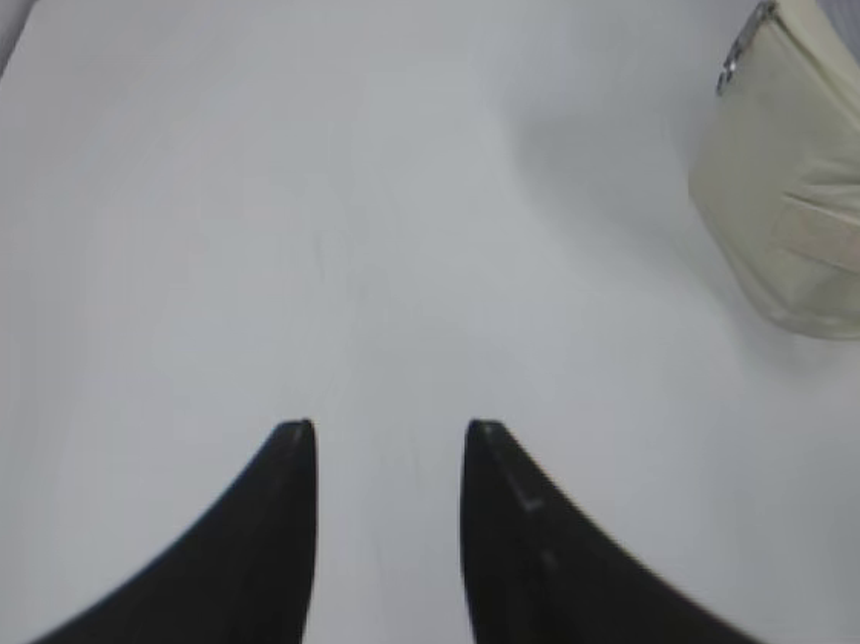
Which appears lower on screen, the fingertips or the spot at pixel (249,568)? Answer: The spot at pixel (249,568) is lower in the camera image.
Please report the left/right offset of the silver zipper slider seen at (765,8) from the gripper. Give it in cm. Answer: Seen from the wrist camera, the silver zipper slider seen at (765,8) is offset from the fingertips by 18 cm right.
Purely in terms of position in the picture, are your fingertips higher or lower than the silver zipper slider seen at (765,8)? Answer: The fingertips are lower in the picture.
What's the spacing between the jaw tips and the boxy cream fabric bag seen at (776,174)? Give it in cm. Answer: The straight-line distance between the gripper tips and the boxy cream fabric bag seen at (776,174) is 32 cm.
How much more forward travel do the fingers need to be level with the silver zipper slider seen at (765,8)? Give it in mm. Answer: Looking down the gripper's axis, the fingertips are behind the silver zipper slider seen at (765,8) by 285 mm.
